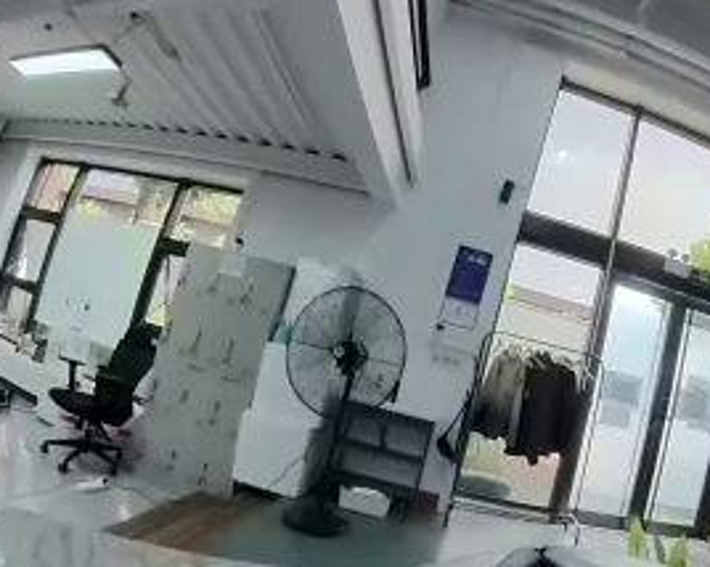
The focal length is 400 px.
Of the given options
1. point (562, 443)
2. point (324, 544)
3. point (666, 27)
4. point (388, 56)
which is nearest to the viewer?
point (324, 544)

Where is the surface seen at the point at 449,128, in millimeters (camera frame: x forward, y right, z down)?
(3697, 787, -1464)

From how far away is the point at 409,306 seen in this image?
3.294 m

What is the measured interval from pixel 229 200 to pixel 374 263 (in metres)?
1.828

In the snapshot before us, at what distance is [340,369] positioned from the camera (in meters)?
2.464

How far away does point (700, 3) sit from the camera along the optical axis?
9.680 ft

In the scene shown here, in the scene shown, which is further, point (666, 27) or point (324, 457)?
point (666, 27)

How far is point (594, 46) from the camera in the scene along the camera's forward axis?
11.130 feet

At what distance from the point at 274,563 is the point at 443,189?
302.0 centimetres

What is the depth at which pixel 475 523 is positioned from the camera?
8.797 feet

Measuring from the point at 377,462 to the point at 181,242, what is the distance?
2955mm

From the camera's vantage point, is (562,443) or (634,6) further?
(634,6)

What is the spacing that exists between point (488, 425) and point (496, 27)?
409.8 cm

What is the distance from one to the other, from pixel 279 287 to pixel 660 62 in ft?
13.666

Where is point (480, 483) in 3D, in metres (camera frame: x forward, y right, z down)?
(3.073, 0.978, 1.720)

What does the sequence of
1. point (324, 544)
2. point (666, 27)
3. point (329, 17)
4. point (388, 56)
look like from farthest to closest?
point (666, 27), point (388, 56), point (324, 544), point (329, 17)

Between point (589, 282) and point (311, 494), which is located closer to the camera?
point (311, 494)

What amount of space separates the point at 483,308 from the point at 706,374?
7.850ft

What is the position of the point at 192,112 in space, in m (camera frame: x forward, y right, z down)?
(3.806, -1.518, -1.514)

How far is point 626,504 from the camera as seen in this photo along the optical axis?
2.681m

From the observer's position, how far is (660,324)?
303.9 centimetres

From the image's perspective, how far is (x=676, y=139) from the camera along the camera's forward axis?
11.453 feet

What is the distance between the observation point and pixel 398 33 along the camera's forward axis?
2.141 m
